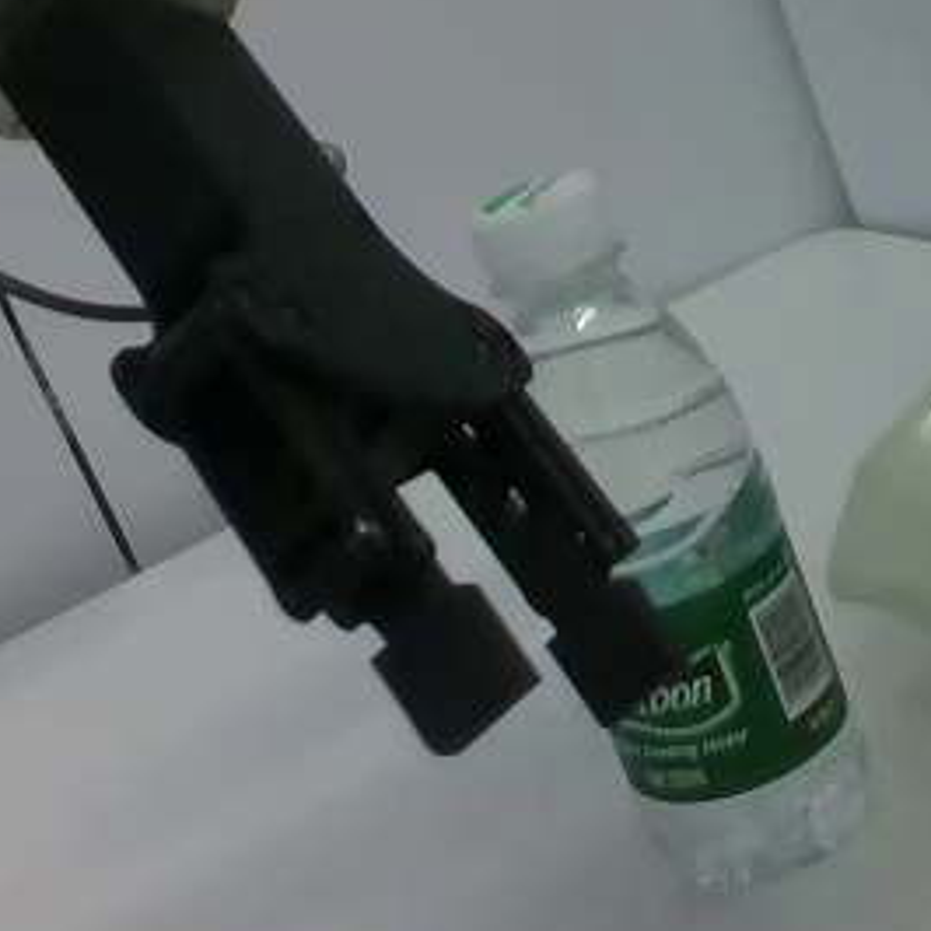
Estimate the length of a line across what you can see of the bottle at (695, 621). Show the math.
Actual size ≈ 17.7 cm
Edges: (538, 184), (784, 869)
Size in the image = sqrt((784 - 538)^2 + (869 - 184)^2) = 728 px
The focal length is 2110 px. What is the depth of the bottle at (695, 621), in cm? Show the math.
Distance = focal length * actual size / size in the image = 2110 * 17.7 / 728 = 51.3 cm
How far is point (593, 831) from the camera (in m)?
0.57
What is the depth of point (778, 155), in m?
0.99
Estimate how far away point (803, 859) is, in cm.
51.7
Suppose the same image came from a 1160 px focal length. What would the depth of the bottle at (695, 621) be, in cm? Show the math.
Distance = focal length * actual size / size in the image = 1160 * 17.7 / 728 = 28.2 cm
